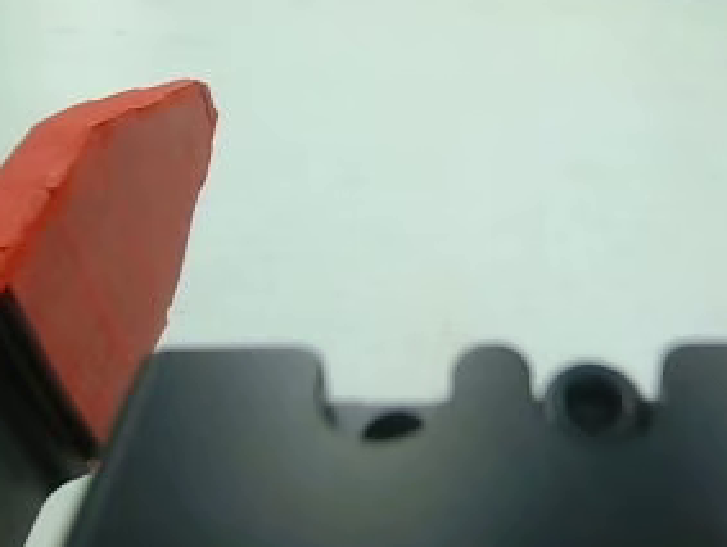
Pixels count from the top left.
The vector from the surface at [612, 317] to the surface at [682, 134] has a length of 16.8 centimeters.
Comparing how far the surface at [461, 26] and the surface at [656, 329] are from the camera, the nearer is the surface at [656, 329].
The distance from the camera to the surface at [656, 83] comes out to 43.1 centimeters.
